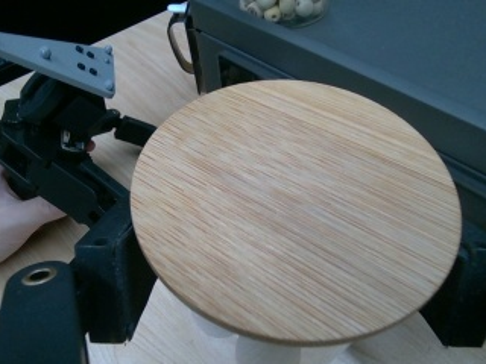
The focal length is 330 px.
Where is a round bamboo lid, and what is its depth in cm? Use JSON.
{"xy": [295, 202], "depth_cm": 6.6}
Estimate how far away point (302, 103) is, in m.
0.082
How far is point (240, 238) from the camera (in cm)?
6.2
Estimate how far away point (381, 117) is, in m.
0.079
